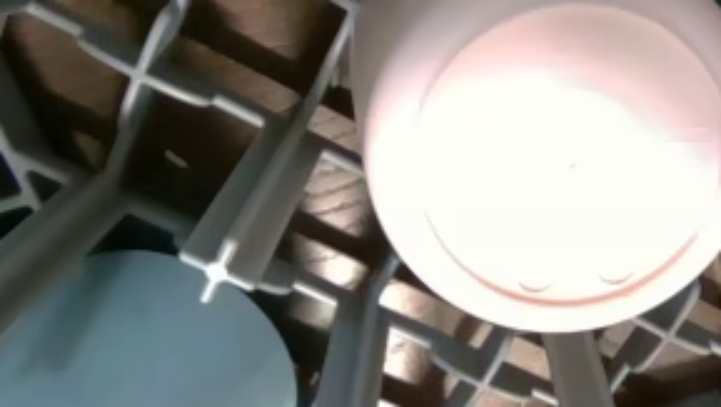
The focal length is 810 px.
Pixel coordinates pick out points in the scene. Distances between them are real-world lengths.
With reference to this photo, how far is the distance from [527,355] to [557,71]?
0.142 metres

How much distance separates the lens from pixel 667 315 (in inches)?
8.17

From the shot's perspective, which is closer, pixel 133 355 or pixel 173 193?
pixel 133 355

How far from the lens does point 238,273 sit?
0.150 meters

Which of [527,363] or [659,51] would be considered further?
[527,363]

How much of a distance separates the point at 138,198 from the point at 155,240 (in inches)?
0.47

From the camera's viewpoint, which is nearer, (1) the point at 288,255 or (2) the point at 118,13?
(2) the point at 118,13

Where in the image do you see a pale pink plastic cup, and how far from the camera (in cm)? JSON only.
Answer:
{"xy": [555, 98], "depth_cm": 10.6}

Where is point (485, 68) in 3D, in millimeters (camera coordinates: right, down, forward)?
(17, -18, 107)

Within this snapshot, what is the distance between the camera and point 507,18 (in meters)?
0.106

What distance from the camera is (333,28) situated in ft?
0.698

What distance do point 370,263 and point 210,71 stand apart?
0.069 meters

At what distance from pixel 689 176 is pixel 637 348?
12.3 centimetres

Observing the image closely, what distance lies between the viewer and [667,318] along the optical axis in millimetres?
208

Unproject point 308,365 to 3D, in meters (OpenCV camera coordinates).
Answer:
(-0.015, 0.049, 0.247)

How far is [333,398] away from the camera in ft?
0.600

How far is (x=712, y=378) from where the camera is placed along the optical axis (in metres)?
0.242

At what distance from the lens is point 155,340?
19.1cm
